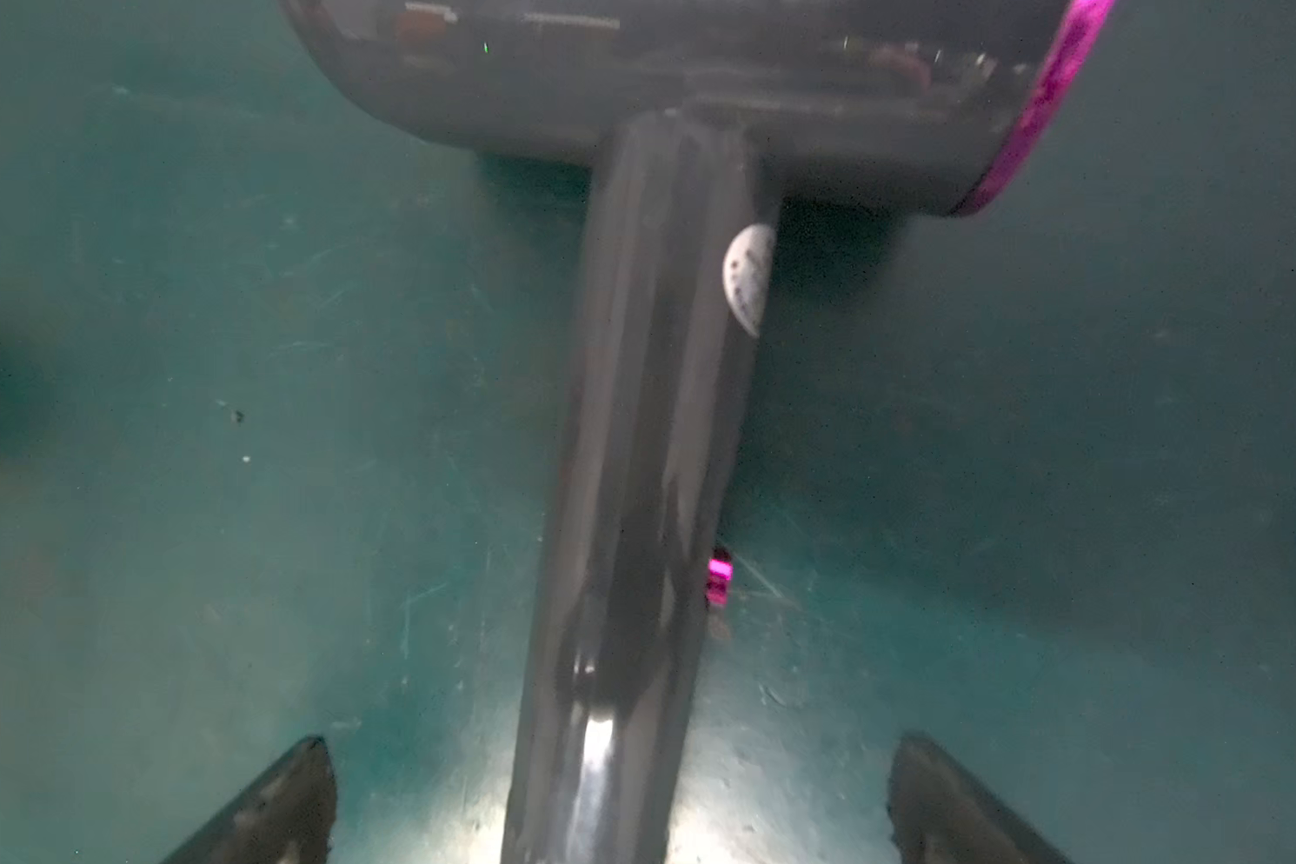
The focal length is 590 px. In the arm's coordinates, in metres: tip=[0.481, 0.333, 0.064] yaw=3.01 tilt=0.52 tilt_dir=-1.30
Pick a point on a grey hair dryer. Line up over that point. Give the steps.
Grey hair dryer: pixel (842, 65)
Going straight down, the gripper lands at: (614, 757)
Offset right in the picture ≈ 0.034 m
Offset up in the picture ≈ 0.095 m
Picture right, in the arm's axes = (cos(yaw), sin(yaw)) = (cos(3.01), sin(3.01)) = (-0.991, 0.131)
Picture up, in the arm's axes = (-sin(yaw), cos(yaw)) = (-0.131, -0.991)
Move = offset right × picture right + offset up × picture up = 0.034 × (-0.991, 0.131) + 0.095 × (-0.131, -0.991) = (-0.046, -0.090) m
Goal = tip + move = (0.481, 0.333) + (-0.046, -0.090) = (0.435, 0.243) m
Length of the move = √((-0.046)² + (-0.090)²) = 0.101 m
Lined up already (within 0.02 m)? 0.101 ≥ 0.02, so no
